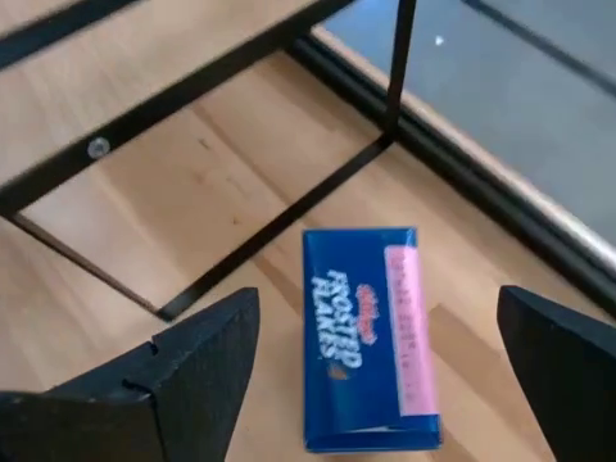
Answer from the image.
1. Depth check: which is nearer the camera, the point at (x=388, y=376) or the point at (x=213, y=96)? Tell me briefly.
That would be the point at (x=388, y=376).
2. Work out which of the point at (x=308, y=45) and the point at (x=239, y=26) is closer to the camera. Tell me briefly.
The point at (x=239, y=26) is the nearer one.
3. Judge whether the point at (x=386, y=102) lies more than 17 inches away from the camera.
no
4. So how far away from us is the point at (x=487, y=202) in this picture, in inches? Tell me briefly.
Estimated at 10.9 inches.
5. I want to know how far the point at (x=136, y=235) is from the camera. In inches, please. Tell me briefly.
Close to 11.5 inches.
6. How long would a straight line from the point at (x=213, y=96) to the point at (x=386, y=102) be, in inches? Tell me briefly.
approx 5.7 inches
